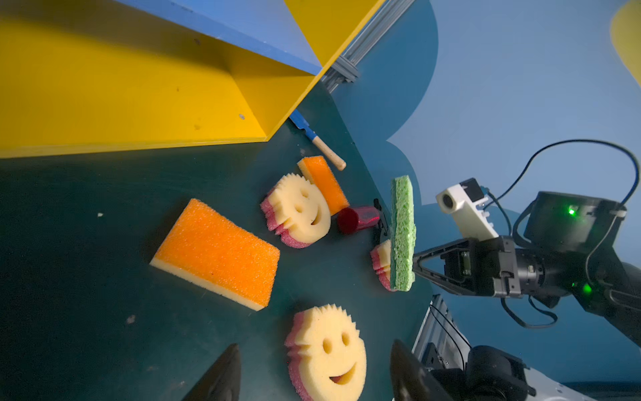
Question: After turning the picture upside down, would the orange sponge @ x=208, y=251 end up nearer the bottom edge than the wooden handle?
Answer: No.

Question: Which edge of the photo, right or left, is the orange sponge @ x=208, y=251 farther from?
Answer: Right.

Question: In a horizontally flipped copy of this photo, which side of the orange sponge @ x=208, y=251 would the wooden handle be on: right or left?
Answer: Left.

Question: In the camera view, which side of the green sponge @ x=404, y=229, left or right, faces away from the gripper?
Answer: Right.

